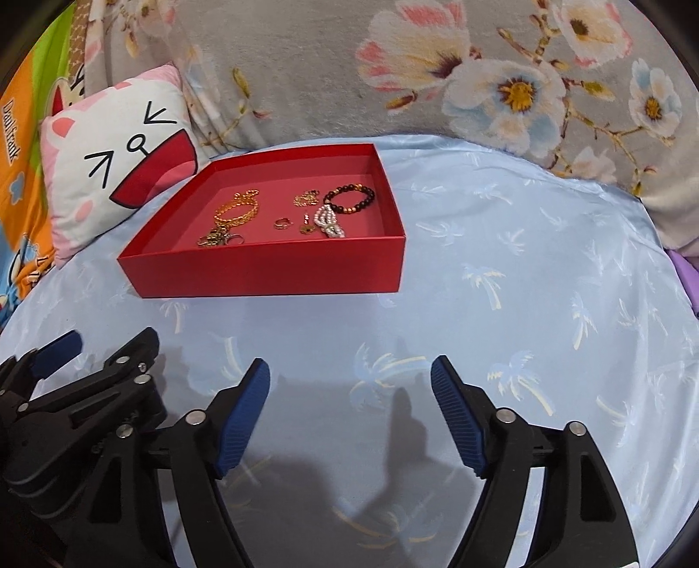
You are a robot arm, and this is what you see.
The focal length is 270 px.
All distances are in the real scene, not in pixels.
Euclidean the spot at pixel <153, 213>–the spot at pixel <306, 123>	31.2 cm.
the spot at pixel <153, 213> z distance from camera	34.0 cm.
the spot at pixel <525, 315> distance from viewpoint	17.8 cm.
distance from camera to the spot at pixel <412, 375>	15.1 cm.
the spot at pixel <309, 339> distance to camera	17.2 cm.
the spot at pixel <307, 493> camera depth	10.3 cm.
the spot at pixel <306, 123> camera range	42.1 cm.
the spot at pixel <525, 315> to the spot at pixel <309, 339> straight line	16.3 cm.
